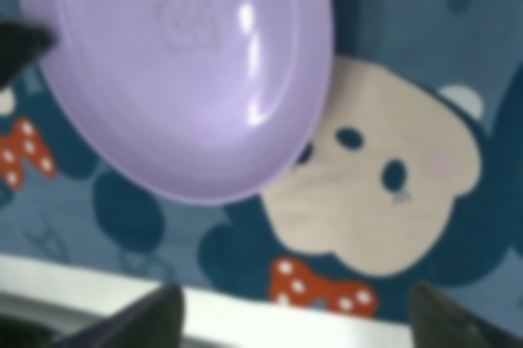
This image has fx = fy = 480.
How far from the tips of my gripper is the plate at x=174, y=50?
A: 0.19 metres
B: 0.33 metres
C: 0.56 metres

A: 0.19 metres

